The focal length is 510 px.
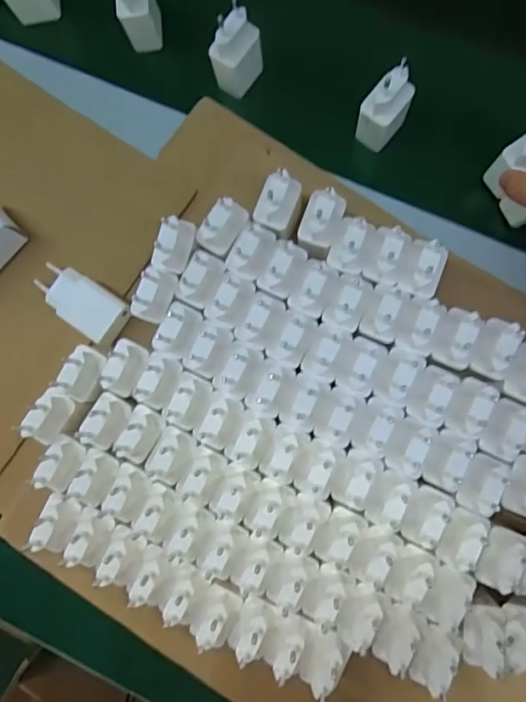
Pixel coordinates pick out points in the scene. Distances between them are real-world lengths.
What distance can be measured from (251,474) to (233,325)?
0.110 m

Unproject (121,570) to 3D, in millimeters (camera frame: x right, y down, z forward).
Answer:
(-102, 158, 363)

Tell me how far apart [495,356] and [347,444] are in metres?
0.117

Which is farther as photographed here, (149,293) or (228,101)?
(228,101)

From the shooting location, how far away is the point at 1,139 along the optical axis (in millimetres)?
560

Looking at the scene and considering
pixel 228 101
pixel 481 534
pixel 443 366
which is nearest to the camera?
pixel 481 534

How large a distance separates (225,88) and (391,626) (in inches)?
17.69

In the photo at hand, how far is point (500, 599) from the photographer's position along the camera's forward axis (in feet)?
1.161

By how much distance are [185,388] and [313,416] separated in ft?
0.310

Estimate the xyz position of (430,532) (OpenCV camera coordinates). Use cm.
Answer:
(11.1, 12.0, 33.5)

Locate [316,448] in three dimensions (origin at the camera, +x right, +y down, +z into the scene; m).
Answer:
(0.038, 0.070, 0.364)

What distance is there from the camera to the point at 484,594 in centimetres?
35.8

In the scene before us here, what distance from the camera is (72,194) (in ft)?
2.079

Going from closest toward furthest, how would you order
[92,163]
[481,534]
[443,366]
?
[481,534] < [443,366] < [92,163]

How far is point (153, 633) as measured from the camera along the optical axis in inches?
16.12

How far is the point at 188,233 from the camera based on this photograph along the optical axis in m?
0.382

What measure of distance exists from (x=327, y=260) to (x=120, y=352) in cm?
16.4

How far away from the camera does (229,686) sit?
400 mm

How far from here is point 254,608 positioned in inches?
14.01

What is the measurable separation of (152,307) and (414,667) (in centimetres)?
31.0

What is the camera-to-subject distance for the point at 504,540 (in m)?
0.342

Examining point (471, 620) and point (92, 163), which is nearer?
point (471, 620)
